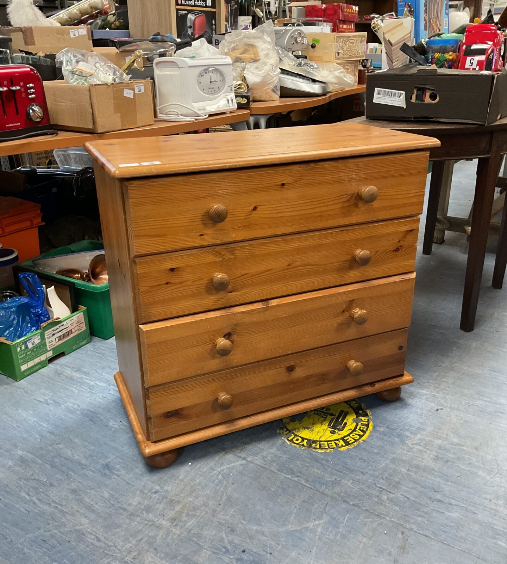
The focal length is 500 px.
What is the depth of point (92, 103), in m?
1.65
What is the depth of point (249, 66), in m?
2.38
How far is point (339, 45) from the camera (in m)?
3.08
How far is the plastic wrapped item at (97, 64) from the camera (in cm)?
173.5
